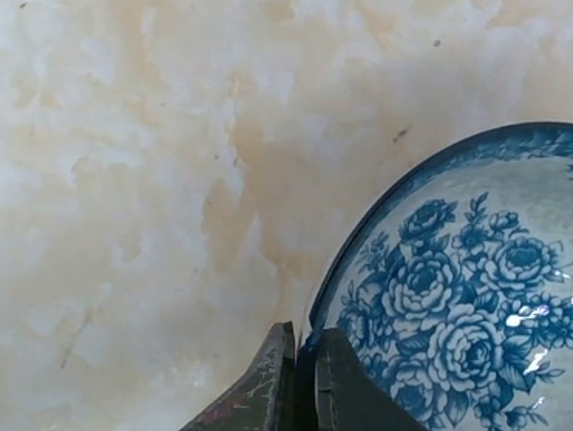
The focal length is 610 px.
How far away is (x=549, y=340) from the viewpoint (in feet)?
0.479

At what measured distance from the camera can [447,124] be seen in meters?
0.205

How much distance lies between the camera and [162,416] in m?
0.193

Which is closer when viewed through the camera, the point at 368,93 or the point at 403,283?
the point at 403,283

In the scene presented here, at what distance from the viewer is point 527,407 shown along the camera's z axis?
14.4 centimetres

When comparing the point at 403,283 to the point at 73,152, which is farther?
the point at 73,152

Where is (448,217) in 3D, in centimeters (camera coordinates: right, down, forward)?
(3.7, 0.0, 13.8)

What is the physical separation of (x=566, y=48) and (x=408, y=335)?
132 mm

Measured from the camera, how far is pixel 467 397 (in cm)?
14.2

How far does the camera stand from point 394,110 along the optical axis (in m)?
0.205

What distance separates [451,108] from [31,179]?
140 mm

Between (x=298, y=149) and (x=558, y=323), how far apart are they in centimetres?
9.8

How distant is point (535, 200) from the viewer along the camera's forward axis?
0.142 meters

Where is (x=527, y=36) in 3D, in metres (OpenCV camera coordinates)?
(0.084, -0.062, 0.209)

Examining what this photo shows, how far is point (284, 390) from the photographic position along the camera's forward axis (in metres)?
0.102

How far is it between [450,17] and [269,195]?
0.087 meters

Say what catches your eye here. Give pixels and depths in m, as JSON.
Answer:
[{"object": "blue flowered bowl", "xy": [528, 295], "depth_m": 0.144}, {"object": "table", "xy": [64, 110], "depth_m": 0.201}]
